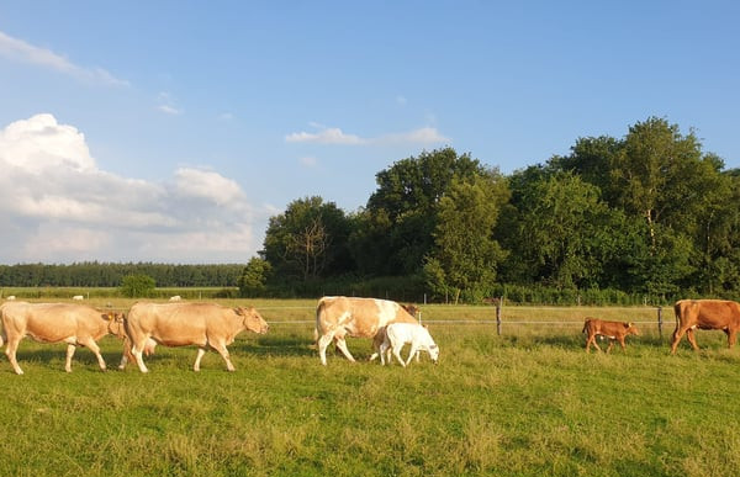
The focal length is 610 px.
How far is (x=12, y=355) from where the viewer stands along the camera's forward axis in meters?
13.1

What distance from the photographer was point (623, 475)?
669cm

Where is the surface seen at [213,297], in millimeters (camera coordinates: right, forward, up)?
(-16360, 64039, -6202)

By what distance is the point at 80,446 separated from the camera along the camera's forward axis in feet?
25.1

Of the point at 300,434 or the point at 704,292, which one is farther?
the point at 704,292

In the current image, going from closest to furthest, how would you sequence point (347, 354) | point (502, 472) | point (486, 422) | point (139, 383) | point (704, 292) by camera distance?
point (502, 472) → point (486, 422) → point (139, 383) → point (347, 354) → point (704, 292)

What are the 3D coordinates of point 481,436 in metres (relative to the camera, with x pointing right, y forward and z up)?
(1.36, 7.44, -2.42)

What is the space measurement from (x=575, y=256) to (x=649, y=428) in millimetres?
40126

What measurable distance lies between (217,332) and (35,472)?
7168 mm

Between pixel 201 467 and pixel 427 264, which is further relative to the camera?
pixel 427 264

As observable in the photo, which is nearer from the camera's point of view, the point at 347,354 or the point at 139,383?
the point at 139,383

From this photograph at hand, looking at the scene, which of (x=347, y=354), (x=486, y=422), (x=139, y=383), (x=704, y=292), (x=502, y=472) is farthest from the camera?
(x=704, y=292)

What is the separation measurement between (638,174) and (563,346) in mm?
37277

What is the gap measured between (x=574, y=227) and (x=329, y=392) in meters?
40.5

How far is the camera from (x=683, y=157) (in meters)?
48.8

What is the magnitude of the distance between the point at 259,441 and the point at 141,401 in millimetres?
3467

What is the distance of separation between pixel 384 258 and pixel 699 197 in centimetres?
2972

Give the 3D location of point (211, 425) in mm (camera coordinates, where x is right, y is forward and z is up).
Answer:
(-2197, 8517, -2600)

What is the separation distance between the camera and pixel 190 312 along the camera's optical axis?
13.8 m

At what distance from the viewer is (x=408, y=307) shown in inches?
749

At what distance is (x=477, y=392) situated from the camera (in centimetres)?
1106

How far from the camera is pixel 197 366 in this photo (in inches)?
529

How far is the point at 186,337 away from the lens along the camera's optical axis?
13604 millimetres
